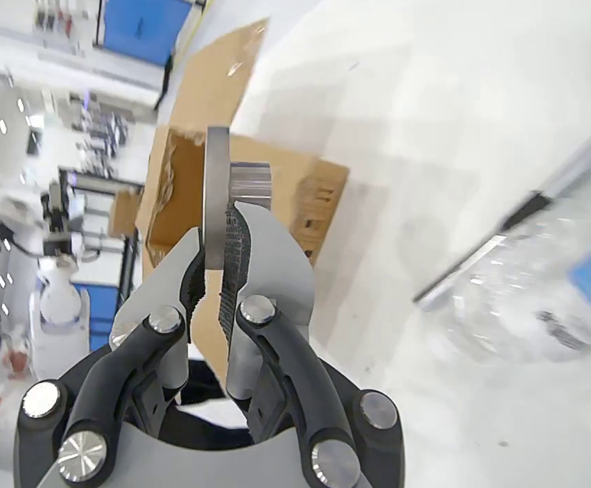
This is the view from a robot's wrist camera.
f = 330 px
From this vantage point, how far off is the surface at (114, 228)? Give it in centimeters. approx. 152.4 cm
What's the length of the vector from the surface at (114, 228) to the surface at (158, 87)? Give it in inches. approx. 142.6 in
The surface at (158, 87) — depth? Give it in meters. approx. 4.278 m
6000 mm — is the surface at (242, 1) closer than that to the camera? yes
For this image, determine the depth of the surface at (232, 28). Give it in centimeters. approx. 254.7 cm
